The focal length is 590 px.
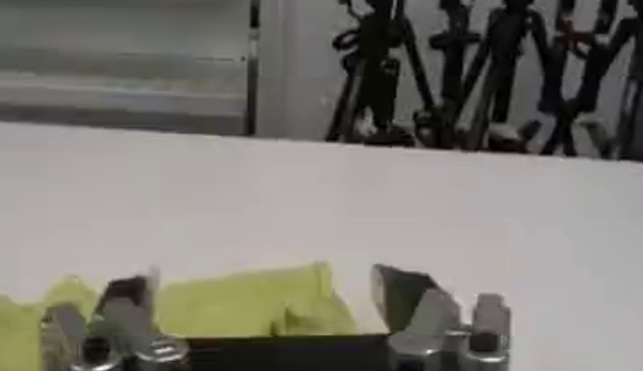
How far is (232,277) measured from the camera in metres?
0.346

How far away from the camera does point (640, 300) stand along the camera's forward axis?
38.7 centimetres

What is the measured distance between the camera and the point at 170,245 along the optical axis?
0.403m

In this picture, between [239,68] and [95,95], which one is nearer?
[95,95]

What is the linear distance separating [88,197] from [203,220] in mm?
106

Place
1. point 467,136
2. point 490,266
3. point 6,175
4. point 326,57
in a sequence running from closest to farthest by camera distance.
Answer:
point 490,266
point 6,175
point 467,136
point 326,57

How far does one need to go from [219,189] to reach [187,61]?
0.944 meters

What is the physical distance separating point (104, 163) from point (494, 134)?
0.929 m

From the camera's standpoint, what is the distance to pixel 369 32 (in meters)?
1.179

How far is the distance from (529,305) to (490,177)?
236mm

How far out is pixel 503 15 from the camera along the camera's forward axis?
48.75 inches

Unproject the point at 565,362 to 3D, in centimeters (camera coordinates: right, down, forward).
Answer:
(12.4, 9.1, 32.1)

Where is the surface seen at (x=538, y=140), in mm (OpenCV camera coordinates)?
(500, -107, 1425)

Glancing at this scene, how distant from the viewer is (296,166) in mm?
578

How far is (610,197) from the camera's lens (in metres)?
0.559

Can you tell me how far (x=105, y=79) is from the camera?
1187 millimetres

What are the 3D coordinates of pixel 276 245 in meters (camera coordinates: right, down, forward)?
(-0.032, 0.042, 0.417)

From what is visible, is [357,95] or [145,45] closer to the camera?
[357,95]

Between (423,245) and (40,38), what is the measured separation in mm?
1326

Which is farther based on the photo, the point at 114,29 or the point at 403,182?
the point at 114,29

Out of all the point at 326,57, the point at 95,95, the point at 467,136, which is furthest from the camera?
the point at 326,57

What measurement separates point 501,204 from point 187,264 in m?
0.282

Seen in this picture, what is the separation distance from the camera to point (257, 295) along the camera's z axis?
329mm
